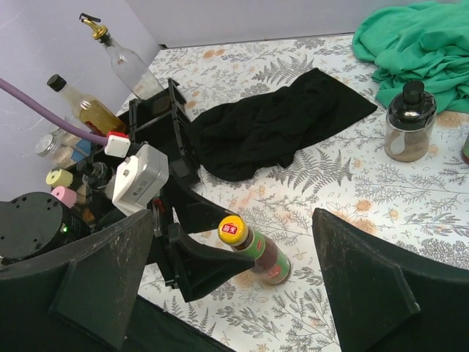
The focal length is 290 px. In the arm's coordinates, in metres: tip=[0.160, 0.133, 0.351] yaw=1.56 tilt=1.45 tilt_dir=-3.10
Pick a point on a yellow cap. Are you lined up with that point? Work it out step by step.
Yellow cap: at (231, 227)
Spot straight below the gripper: (327, 309)
Error right in the picture ≈ -0.067 m
Error up in the picture ≈ 0.062 m
Picture right, in the arm's axes = (cos(yaw), sin(yaw)) = (cos(1.56), sin(1.56)) = (0.011, 1.000)
Picture up, in the arm's axes = (-sin(yaw), cos(yaw)) = (-1.000, 0.011)
Move = error right · picture right + error up · picture up = -0.067 · (0.011, 1.000) + 0.062 · (-1.000, 0.011) = (-0.063, -0.066) m
Target = tip + move = (0.160, 0.133) + (-0.063, -0.066) = (0.097, 0.067) m
Length of the move = √((-0.063)² + (-0.066)²) = 0.091 m
Lined up (within 0.02 m)? 0.091 ≥ 0.02, so no
